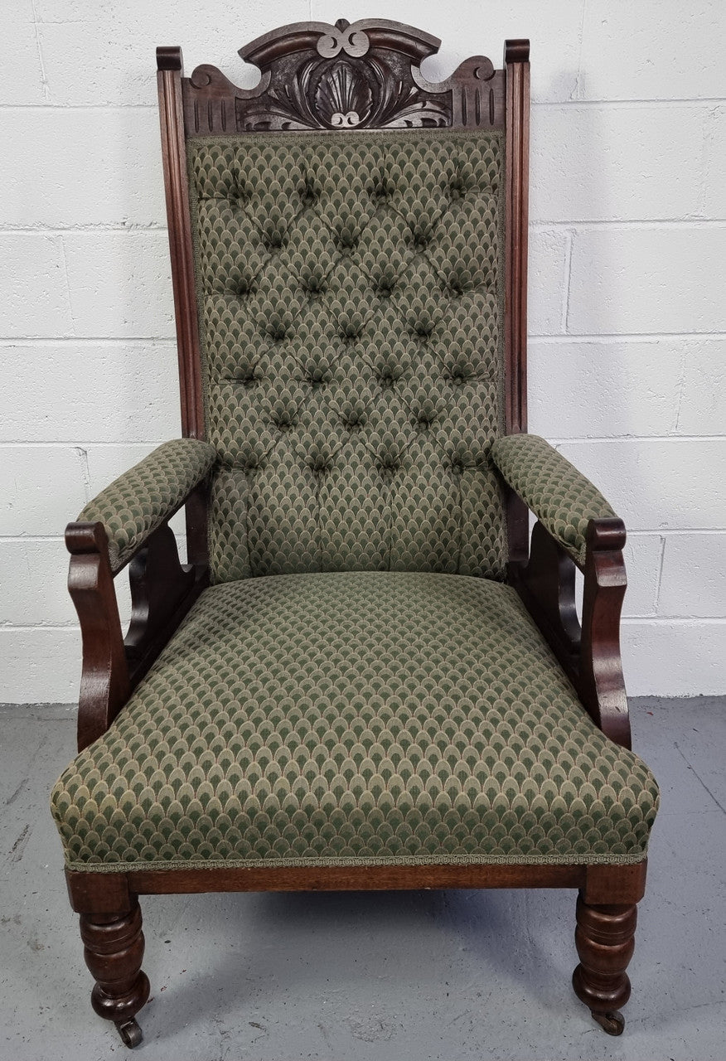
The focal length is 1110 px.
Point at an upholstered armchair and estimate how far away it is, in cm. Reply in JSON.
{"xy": [349, 531], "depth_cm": 146.8}
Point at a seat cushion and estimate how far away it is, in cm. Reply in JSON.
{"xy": [354, 738], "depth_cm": 112.0}
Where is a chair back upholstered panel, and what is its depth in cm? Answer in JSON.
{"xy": [348, 299], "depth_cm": 146.4}
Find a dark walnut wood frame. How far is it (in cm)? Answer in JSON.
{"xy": [177, 583], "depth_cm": 141.3}
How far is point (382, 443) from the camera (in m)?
1.48
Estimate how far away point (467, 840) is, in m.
1.11
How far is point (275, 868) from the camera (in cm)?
113.1
